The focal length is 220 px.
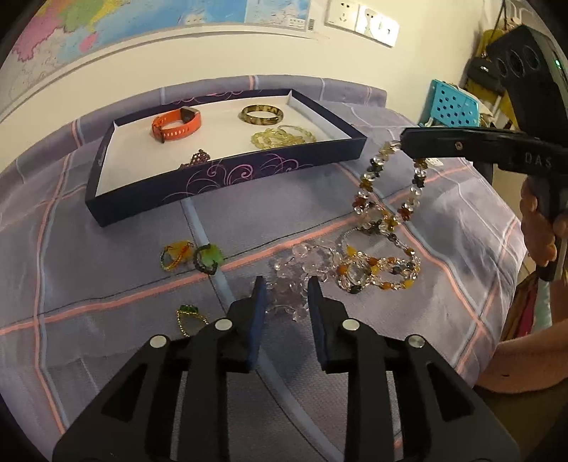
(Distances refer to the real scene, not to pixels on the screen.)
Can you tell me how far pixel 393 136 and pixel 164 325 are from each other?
0.41 metres

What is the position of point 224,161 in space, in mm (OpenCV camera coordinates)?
(-50, -55, 166)

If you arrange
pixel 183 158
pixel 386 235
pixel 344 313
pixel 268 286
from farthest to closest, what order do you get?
pixel 183 158
pixel 386 235
pixel 268 286
pixel 344 313

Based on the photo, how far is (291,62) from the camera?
0.36m

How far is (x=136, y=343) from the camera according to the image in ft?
0.31

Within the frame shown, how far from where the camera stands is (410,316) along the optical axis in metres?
0.13

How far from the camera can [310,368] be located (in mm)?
104

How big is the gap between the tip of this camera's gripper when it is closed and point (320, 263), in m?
0.03

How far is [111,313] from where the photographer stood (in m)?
0.10

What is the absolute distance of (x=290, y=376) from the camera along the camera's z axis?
100mm

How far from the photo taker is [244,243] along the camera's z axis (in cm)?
15.3

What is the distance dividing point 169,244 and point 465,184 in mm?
417

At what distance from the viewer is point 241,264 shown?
0.464ft

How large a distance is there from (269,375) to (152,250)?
0.12 m

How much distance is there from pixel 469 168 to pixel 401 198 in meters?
0.30

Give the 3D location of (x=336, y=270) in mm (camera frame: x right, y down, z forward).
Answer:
(35, 28, 148)

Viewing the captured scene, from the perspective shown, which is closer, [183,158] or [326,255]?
[326,255]

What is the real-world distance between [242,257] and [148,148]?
19.0 centimetres

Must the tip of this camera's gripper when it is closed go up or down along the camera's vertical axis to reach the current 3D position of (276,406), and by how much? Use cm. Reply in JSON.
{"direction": "down", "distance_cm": 5.8}

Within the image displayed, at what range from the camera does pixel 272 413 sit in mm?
84

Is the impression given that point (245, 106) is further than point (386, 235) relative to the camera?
Yes

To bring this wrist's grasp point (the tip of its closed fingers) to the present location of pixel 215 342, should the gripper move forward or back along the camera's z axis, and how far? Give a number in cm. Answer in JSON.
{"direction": "back", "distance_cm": 6.6}

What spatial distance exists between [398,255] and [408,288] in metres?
0.03

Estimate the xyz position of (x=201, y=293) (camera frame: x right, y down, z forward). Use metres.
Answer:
(-0.052, 0.039, 0.124)

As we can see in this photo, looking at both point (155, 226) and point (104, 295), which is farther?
point (155, 226)

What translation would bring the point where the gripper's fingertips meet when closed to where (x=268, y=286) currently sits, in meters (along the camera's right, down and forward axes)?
(-0.010, 0.001, 0.004)

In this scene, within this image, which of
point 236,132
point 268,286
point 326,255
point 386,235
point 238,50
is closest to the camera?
point 268,286
